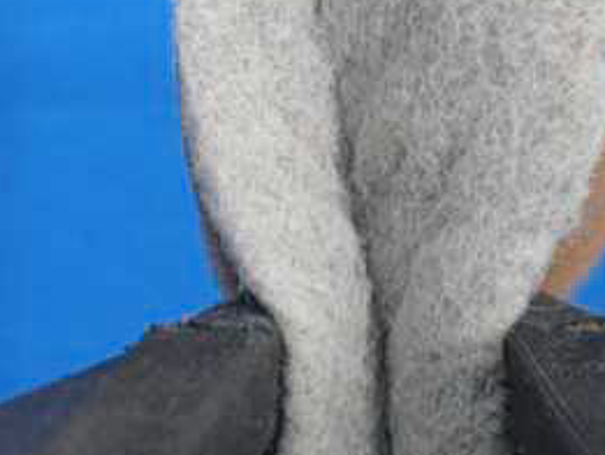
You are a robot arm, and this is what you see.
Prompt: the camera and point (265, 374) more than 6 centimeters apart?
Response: yes

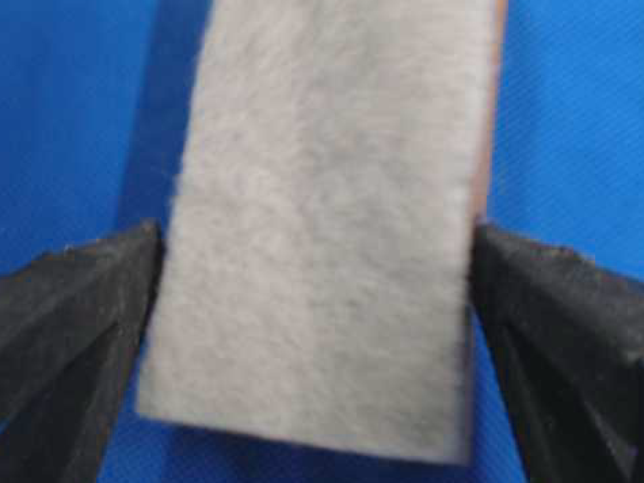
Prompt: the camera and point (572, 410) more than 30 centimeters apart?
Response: no

